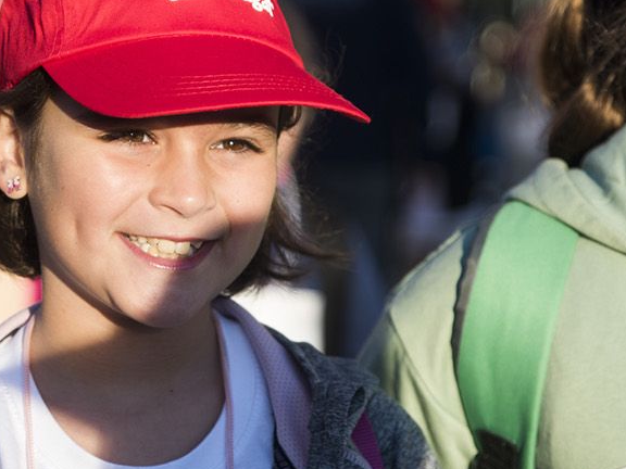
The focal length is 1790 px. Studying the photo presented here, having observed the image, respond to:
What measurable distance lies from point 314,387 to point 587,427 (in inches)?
16.3

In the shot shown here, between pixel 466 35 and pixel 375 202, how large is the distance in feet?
65.6

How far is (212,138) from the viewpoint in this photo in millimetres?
2044

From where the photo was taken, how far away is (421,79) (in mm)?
9341

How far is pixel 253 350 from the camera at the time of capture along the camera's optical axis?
2142 mm

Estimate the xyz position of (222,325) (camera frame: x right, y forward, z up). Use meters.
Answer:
(-0.11, 2.18, -0.11)

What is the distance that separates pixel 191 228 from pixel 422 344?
0.49 metres

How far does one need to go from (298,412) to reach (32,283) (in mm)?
1593

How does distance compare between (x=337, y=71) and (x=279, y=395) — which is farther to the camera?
(x=337, y=71)

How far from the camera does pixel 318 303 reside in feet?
14.6

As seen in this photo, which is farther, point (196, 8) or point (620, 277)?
point (620, 277)

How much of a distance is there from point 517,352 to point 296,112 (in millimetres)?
417

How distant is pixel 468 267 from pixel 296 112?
31 centimetres

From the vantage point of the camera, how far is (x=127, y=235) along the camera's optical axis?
6.65ft

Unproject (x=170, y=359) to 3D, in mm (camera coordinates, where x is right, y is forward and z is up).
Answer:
(-169, 2103, -148)

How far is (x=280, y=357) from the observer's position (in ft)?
6.96

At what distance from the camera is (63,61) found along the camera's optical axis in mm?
1980

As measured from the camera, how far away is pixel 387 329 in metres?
2.43

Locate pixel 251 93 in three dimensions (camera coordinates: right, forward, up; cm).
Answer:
(-7, 192, 15)

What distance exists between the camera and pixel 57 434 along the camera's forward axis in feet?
6.72
